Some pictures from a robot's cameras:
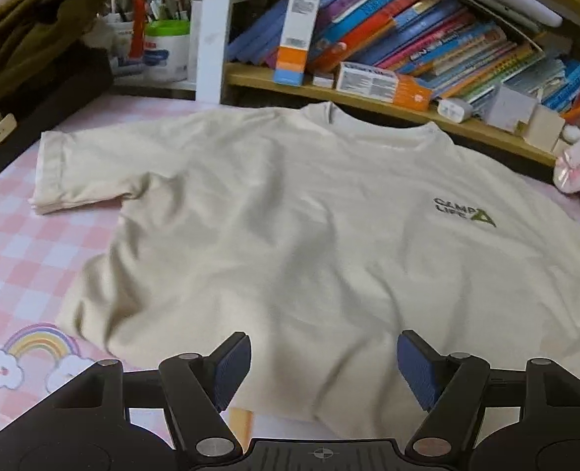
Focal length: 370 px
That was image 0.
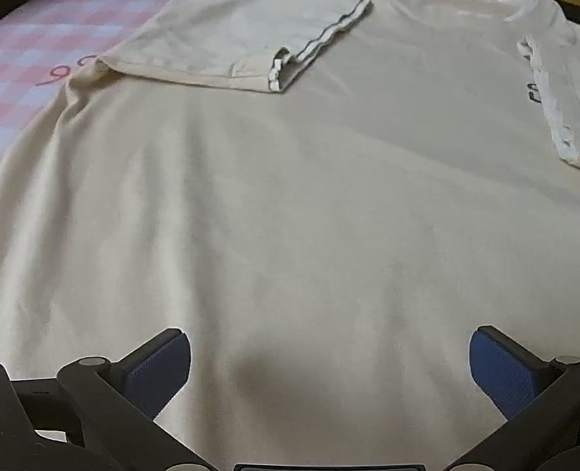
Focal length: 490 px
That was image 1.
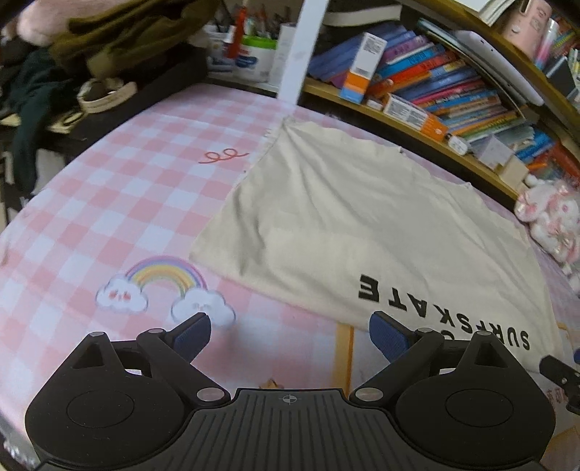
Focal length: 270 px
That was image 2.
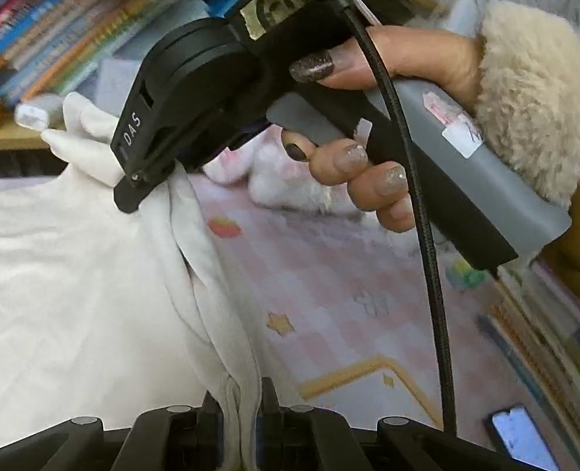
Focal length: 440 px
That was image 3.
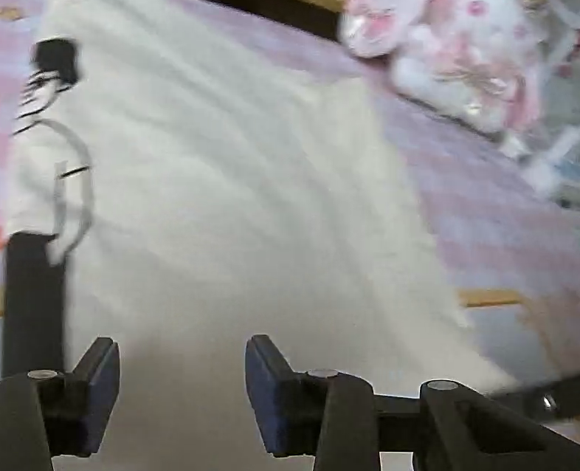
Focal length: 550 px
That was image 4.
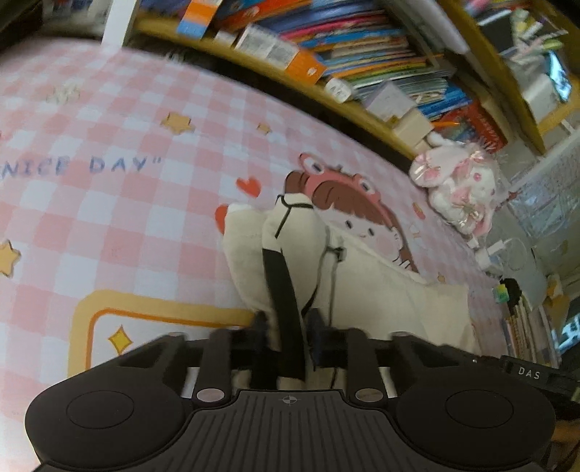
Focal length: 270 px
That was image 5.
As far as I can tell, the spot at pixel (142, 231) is 163 millimetres from the camera.
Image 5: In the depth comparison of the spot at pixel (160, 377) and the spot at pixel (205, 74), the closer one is the spot at pixel (160, 377).
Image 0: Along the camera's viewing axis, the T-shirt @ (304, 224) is 328 millimetres out.
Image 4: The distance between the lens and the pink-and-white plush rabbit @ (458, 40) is 513 millimetres.
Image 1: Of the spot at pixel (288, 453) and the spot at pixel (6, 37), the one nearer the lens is the spot at pixel (288, 453).
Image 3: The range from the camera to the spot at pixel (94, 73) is 464 millimetres.
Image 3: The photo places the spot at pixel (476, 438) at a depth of 341 millimetres.
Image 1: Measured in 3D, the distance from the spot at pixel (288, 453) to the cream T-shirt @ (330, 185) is 139 millimetres.
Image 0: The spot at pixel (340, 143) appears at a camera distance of 459 millimetres.
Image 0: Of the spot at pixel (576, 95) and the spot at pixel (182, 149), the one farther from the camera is the spot at pixel (576, 95).
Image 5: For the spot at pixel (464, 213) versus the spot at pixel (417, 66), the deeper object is the spot at pixel (464, 213).
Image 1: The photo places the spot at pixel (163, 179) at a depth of 251 millimetres.
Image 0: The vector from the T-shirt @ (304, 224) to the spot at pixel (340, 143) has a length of 178 millimetres.
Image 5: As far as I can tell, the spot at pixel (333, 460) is 39 millimetres from the camera.
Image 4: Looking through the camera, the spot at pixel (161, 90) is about 301 millimetres away.
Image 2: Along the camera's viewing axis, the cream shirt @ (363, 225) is 264 millimetres out.
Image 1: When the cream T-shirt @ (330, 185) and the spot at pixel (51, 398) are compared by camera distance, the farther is the cream T-shirt @ (330, 185).
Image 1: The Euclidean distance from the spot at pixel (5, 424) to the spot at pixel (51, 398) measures 17 millimetres.
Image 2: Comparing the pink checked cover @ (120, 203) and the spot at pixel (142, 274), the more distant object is the pink checked cover @ (120, 203).
